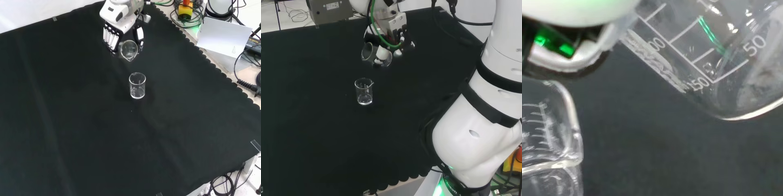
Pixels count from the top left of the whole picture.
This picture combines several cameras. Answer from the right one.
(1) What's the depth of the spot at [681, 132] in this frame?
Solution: ~33.5 cm
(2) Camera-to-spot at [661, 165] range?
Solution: ~31.4 cm
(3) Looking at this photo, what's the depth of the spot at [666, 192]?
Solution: ~30.1 cm
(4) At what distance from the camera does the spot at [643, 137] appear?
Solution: ~32.9 cm
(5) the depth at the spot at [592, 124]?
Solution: ~33.2 cm
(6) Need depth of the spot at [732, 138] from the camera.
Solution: ~33.6 cm
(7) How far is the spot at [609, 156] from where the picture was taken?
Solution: ~31.5 cm
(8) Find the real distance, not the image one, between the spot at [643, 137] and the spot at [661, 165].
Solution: ~2.8 cm
